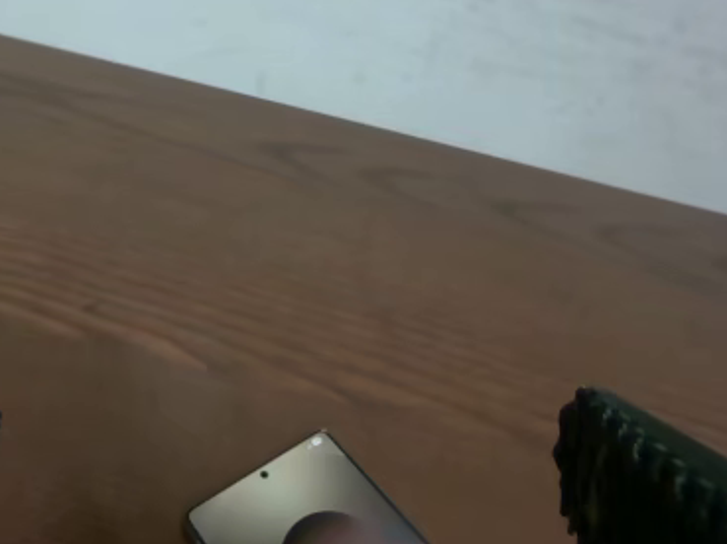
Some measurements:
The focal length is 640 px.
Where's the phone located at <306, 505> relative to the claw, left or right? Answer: Right
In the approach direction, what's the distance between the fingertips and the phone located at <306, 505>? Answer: About 10cm
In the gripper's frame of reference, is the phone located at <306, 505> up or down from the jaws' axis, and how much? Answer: Down by 15cm
